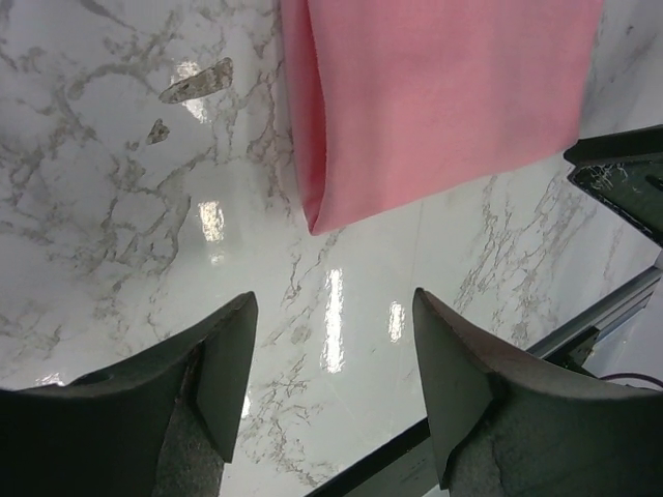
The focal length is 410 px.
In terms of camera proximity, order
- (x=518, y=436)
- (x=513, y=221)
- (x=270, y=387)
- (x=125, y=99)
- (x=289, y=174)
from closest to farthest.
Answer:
(x=518, y=436) < (x=125, y=99) < (x=289, y=174) < (x=270, y=387) < (x=513, y=221)

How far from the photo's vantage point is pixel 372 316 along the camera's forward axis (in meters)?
0.249

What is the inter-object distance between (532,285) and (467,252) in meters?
0.132

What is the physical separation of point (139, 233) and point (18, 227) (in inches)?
1.36

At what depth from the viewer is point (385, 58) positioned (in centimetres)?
13.8

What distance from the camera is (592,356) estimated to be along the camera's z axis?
0.618 m

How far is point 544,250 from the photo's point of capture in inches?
13.68

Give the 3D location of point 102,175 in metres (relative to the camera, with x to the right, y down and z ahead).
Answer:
(-0.075, -0.024, 0.129)

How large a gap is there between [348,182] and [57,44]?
9.6 centimetres

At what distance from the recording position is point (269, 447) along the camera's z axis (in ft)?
0.827

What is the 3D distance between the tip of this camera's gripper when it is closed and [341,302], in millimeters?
78

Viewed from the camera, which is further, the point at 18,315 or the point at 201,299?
the point at 201,299

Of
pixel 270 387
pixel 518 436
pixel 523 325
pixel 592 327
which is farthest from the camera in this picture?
pixel 592 327

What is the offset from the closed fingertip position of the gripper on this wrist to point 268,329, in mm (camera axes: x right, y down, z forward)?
(-33, 21, 54)

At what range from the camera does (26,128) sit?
0.370ft

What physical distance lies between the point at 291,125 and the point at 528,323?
1.157 feet

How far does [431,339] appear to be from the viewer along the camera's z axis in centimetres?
12.0

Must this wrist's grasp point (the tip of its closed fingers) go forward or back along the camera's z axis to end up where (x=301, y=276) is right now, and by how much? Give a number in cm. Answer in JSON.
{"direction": "forward", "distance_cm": 5.0}

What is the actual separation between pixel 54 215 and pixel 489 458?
5.41 inches

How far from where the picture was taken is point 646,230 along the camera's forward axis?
22.5 cm

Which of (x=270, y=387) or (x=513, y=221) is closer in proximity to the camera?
(x=270, y=387)

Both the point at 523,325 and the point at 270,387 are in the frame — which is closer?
the point at 270,387

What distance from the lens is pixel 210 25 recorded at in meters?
0.127

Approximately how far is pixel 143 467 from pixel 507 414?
60 mm

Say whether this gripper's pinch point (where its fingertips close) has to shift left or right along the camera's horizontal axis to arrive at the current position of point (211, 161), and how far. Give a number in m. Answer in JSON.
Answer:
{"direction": "left", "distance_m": 0.044}

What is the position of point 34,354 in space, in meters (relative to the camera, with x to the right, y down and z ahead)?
(-0.108, 0.037, 0.143)

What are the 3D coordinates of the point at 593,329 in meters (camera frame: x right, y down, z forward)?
(0.344, 0.107, 0.542)
